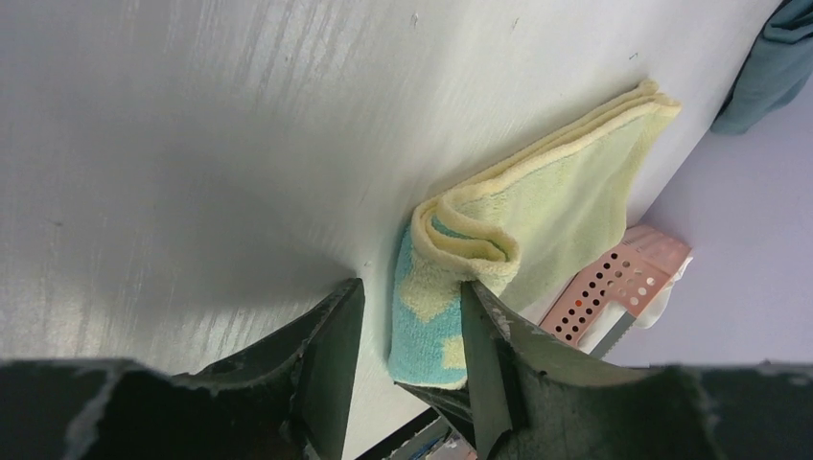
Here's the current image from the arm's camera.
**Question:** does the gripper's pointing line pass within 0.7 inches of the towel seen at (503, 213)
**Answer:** Nope

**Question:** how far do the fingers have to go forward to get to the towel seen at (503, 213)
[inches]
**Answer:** ~1.5 inches

